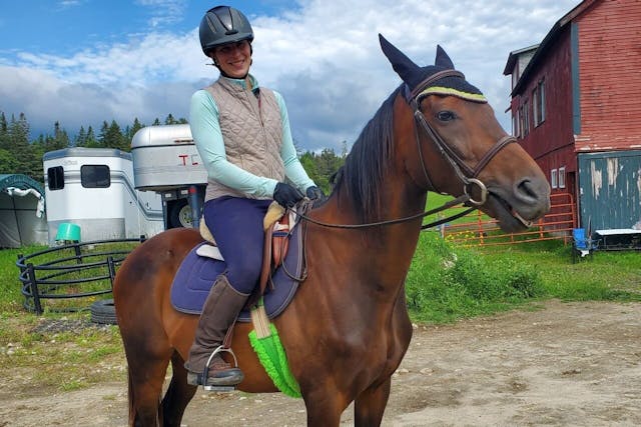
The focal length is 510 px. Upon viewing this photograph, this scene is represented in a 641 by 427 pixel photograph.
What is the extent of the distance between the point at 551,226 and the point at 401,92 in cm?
1756

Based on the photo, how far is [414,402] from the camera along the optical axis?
4891mm

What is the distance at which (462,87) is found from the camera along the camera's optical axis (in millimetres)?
2215

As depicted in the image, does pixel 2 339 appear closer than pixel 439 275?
Yes

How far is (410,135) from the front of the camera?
92.3 inches

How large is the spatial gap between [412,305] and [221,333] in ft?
20.9

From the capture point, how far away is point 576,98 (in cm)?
1537

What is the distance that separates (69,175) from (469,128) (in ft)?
59.8

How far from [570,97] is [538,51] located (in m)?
3.69

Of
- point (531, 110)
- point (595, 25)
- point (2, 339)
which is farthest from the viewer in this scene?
point (531, 110)

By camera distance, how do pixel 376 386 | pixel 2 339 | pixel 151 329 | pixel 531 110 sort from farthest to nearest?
pixel 531 110, pixel 2 339, pixel 151 329, pixel 376 386

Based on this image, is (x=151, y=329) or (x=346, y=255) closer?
(x=346, y=255)

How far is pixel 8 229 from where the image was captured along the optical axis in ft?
72.9

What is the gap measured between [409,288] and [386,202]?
6673mm

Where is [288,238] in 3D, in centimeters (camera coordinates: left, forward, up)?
(17, 279, -14)

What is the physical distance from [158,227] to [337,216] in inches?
682

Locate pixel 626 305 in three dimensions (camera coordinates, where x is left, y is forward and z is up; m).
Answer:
(-5.12, 8.55, -1.54)

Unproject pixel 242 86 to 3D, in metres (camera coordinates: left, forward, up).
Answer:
(0.46, 3.02, 0.75)

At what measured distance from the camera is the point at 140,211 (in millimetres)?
18734

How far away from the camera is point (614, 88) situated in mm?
15242

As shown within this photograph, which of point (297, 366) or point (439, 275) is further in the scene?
point (439, 275)

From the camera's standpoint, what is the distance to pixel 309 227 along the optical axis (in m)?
2.80

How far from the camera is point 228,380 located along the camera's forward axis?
2.72 meters
